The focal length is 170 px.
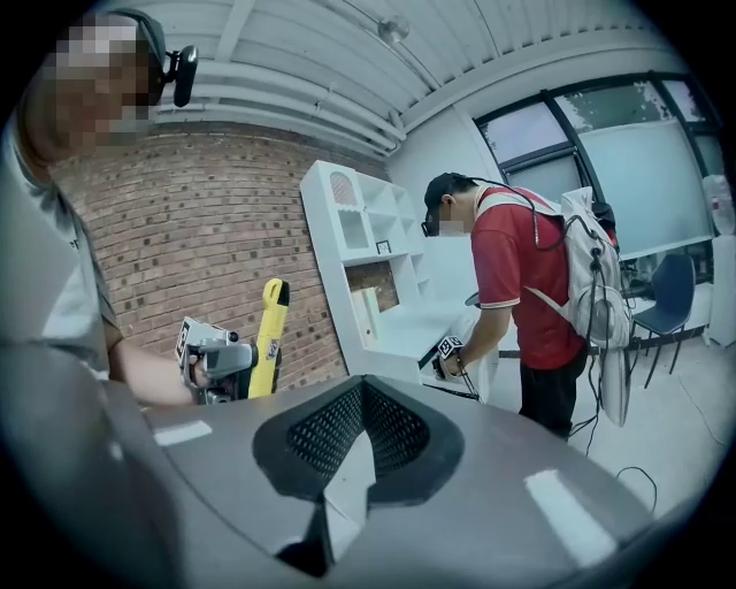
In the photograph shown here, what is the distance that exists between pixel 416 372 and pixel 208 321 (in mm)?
1046

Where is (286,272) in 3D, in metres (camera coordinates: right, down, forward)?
(-0.502, -0.122, 1.015)

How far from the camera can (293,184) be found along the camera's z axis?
1.088 meters

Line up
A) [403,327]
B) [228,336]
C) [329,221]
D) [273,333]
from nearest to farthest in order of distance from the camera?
[273,333] < [228,336] < [329,221] < [403,327]

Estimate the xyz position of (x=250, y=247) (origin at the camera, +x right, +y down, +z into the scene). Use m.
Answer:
(-0.680, -0.254, 0.876)

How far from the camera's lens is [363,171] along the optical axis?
1.617 m

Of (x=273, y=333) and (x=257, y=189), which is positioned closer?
(x=273, y=333)

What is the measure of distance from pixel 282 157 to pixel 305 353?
1.428 meters

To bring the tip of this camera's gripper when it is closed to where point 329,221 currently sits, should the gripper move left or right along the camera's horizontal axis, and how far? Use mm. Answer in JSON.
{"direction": "left", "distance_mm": 205}

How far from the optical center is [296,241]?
107.6cm

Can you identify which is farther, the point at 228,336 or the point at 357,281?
the point at 357,281

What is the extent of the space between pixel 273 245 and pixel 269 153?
0.737 m

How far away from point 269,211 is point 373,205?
85.4 cm

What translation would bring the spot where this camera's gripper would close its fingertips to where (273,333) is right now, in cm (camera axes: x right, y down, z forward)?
(-9.7, -0.8, 6.8)

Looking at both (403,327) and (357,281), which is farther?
(357,281)

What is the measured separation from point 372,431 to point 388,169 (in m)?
2.398

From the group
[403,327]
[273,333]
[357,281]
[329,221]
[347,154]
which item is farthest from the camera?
[347,154]

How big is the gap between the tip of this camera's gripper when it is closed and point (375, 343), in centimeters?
89.8

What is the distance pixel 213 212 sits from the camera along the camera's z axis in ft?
2.408

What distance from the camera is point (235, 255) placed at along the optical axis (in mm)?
817

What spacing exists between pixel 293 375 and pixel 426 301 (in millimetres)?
1257

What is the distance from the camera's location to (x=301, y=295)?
106.8 centimetres

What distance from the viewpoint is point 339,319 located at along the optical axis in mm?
1053

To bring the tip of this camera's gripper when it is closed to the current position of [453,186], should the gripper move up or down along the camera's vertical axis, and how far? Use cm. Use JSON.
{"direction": "up", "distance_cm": 38.8}

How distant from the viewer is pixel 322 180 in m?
0.888

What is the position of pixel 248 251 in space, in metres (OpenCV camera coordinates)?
(-0.682, -0.232, 0.870)

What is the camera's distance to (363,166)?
1632 millimetres
